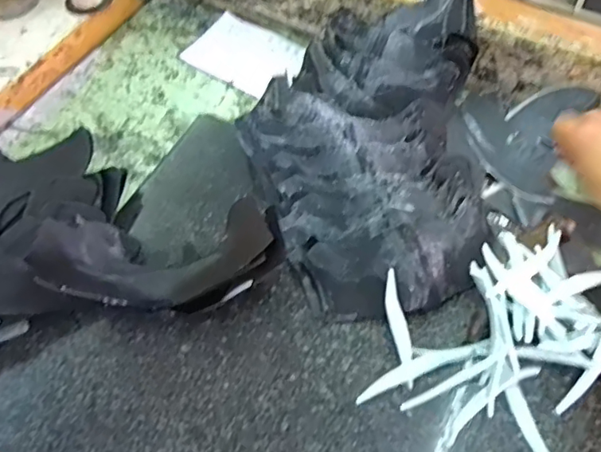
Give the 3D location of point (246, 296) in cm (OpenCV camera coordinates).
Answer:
(-4.3, 5.7, 45.4)

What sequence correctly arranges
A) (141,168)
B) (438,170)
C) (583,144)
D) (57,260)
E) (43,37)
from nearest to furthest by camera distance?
(583,144) < (57,260) < (438,170) < (141,168) < (43,37)

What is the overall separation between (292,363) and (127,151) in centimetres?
30.8

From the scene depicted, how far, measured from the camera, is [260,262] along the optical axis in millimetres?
423

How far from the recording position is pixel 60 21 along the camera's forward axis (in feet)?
2.16

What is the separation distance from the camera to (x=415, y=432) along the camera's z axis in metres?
0.39

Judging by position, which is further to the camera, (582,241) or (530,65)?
(530,65)

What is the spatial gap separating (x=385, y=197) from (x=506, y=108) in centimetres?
20.9

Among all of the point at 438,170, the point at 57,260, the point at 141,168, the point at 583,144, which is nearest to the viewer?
the point at 583,144

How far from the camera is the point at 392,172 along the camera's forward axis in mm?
460

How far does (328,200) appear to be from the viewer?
46.6 centimetres

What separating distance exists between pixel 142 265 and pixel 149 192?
7.7 cm

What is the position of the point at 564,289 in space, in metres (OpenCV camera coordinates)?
(0.208, 0.049, 0.397)

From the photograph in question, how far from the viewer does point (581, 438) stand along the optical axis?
0.38m

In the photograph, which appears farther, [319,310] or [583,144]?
[319,310]

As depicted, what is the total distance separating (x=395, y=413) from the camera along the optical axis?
39.8 cm

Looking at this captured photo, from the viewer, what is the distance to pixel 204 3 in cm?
70.0

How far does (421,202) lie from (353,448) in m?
0.20

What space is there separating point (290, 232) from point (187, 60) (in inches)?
12.30

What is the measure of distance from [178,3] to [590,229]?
589mm

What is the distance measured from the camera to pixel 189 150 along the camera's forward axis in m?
0.54

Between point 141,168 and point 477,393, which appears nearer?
point 477,393

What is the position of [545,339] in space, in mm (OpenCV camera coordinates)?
(186, 83, 386)
